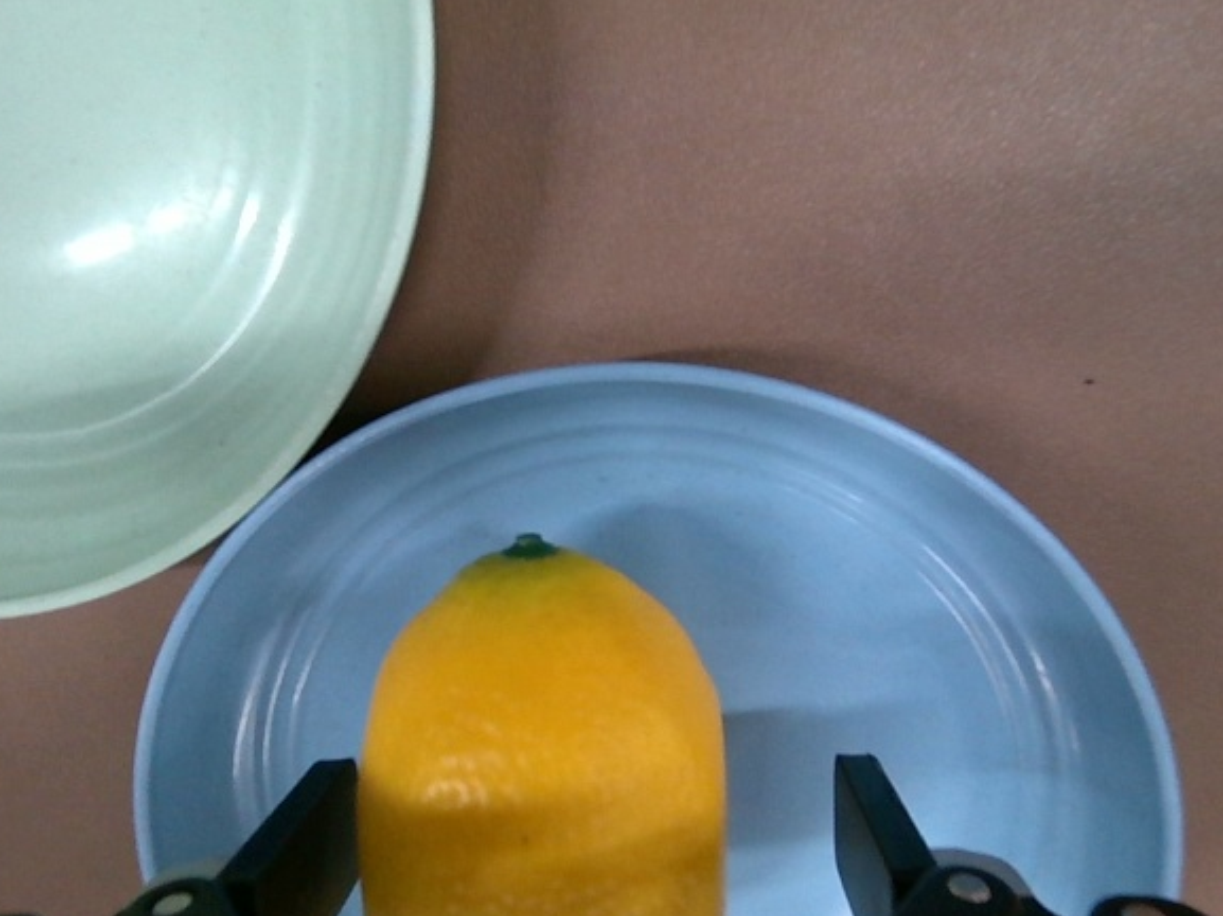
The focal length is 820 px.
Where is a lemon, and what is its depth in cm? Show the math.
Location: (541, 768)
Endpoints: (361, 760), (723, 760)
Size in the image = 723 − 361 = 362 px
Physical size ≈ 5.7 cm
Distance = focal length × physical size / size in the image = 820 × 5.7 / 362 = 12.9 cm
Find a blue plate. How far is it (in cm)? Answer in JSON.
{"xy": [923, 599], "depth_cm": 15.5}
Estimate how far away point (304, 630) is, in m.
0.161
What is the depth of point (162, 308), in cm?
15.1
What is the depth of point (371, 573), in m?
0.160
